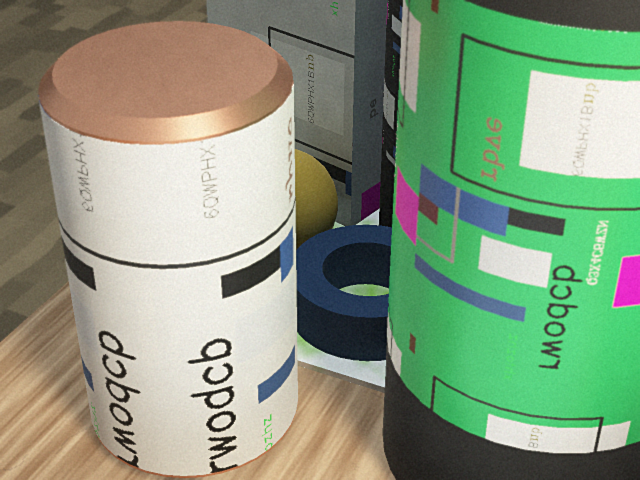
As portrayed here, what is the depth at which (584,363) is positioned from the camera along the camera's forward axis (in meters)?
0.255

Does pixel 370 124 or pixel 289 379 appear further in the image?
pixel 370 124

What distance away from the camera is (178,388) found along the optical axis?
0.296 m

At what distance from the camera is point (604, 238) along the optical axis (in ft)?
0.771

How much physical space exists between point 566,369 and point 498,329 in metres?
0.019

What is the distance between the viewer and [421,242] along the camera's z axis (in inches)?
10.36

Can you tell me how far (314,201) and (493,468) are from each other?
138 mm

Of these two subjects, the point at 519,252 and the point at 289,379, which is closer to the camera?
the point at 519,252

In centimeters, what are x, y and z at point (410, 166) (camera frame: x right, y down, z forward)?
(2.2, -1.8, 25.9)

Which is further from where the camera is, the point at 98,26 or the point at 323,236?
the point at 98,26

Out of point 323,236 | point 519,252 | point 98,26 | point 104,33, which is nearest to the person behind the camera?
point 519,252

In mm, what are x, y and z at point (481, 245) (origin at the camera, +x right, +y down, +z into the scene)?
(37, 1, 247)

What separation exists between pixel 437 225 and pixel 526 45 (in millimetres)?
55

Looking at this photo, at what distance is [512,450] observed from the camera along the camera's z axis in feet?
0.903

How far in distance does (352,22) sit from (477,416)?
0.536ft

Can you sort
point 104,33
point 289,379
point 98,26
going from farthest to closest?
point 98,26, point 289,379, point 104,33

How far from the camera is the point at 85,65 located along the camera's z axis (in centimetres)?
27.7

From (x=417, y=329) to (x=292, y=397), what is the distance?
0.067 m

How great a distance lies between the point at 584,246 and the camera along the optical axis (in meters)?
0.236

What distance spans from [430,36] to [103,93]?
84mm

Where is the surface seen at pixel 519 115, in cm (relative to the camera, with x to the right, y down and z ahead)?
(4.2, -2.6, 22.4)

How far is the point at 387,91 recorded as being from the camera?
384mm

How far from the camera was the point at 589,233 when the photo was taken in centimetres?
23.4
